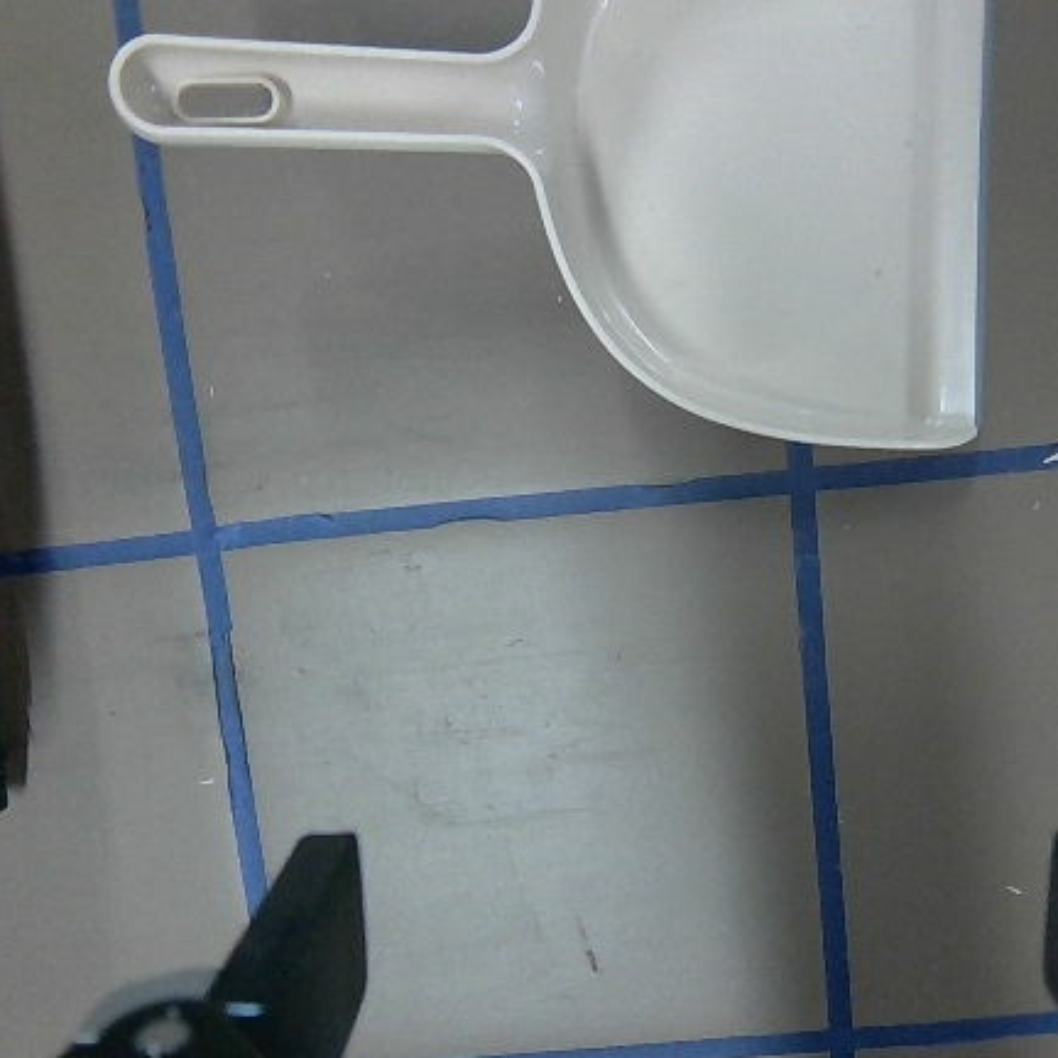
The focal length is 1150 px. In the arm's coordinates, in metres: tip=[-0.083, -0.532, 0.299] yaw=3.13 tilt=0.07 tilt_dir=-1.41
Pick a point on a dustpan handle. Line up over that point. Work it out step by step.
Dustpan handle: at (231, 91)
Going straight down, the gripper lands at: (681, 561)
Error right in the picture ~ -0.139 m
Error up in the picture ~ 0.160 m
Picture right, in the arm's axes = (cos(yaw), sin(yaw)) = (cos(3.13), sin(3.13)) = (-1.000, 0.012)
Picture up, in the arm's axes = (-sin(yaw), cos(yaw)) = (-0.012, -1.000)
Move = error right * picture right + error up * picture up = -0.139 * (-1.000, 0.012) + 0.160 * (-0.012, -1.000) = (0.137, -0.162) m
Target = tip + move = (-0.083, -0.532) + (0.137, -0.162) = (0.054, -0.694) m
Length of the move = sqrt(0.137**2 + (-0.162)**2) = 0.212 m
Lined up before the move (within 0.02 m)? 0.212 >= 0.02, so no
